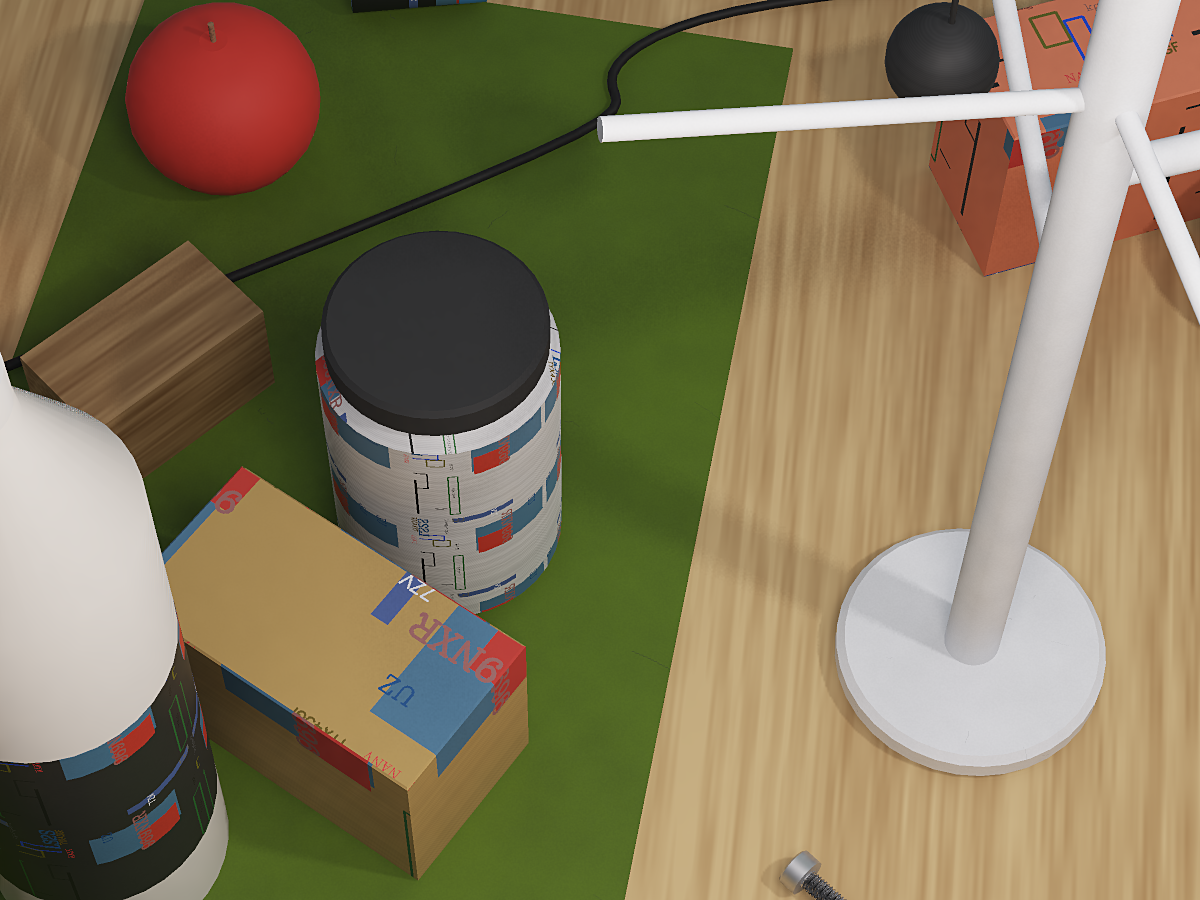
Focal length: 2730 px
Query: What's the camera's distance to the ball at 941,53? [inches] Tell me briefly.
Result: The camera is 36.7 inches from the ball at 941,53.
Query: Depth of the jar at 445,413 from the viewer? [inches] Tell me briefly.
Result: Around 37.3 inches.
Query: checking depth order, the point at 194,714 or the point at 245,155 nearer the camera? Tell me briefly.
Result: Should be the point at 194,714.
